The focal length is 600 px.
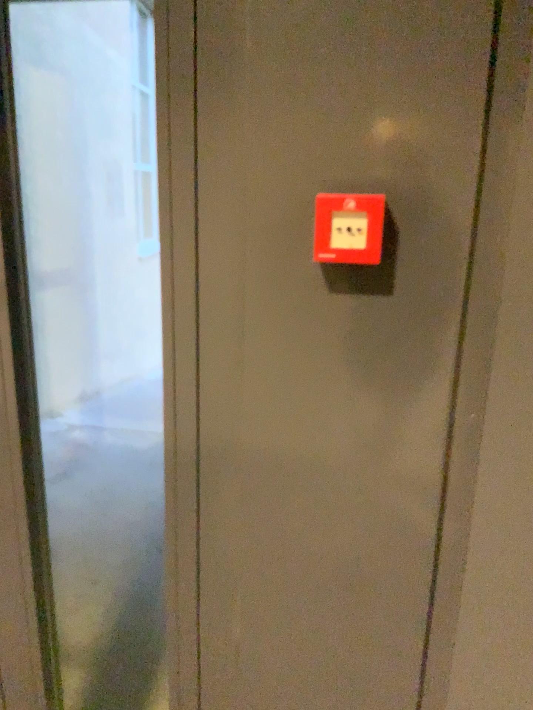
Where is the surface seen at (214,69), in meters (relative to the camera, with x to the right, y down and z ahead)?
(-0.07, -0.37, 0.80)

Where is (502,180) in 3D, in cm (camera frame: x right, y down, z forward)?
(31, -22, 78)

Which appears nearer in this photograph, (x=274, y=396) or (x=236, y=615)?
(x=274, y=396)

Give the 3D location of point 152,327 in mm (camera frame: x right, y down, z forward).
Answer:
(-637, -113, 3389)

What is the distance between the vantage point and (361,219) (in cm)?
77

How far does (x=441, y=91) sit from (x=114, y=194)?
276cm

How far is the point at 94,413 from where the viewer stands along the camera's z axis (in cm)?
370

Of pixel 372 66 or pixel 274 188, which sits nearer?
pixel 372 66

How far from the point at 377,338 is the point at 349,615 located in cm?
47

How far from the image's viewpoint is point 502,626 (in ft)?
3.13

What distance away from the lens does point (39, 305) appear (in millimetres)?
3525

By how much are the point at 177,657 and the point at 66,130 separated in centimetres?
291

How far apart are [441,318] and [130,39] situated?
287 cm

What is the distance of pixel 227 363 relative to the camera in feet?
2.98

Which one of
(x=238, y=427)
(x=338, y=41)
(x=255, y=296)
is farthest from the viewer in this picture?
(x=238, y=427)

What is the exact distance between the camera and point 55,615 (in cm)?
218

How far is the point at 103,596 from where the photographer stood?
2.29 m

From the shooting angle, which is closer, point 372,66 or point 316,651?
point 372,66

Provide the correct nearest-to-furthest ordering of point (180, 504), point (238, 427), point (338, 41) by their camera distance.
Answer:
point (338, 41)
point (238, 427)
point (180, 504)

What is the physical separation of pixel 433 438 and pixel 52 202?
9.95ft

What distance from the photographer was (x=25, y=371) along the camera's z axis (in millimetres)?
1038

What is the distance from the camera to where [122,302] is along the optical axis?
3396mm

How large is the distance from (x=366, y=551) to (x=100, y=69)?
295cm
